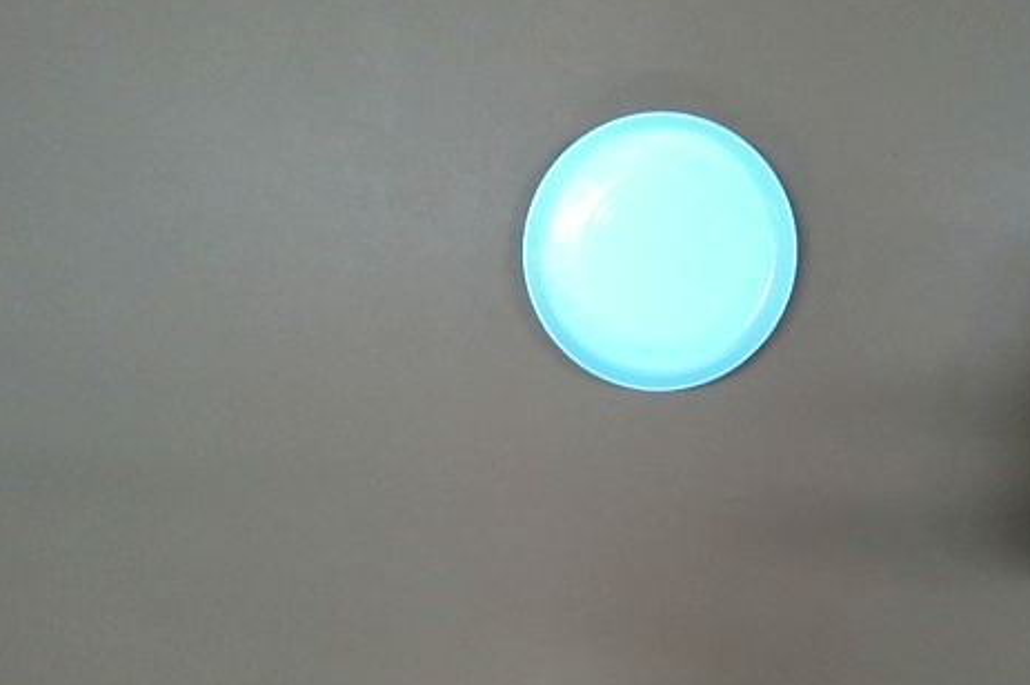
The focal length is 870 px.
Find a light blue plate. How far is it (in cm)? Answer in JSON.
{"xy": [661, 230], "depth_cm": 58.8}
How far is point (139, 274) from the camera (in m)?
0.624
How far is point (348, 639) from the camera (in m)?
0.667
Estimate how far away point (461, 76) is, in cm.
58.5
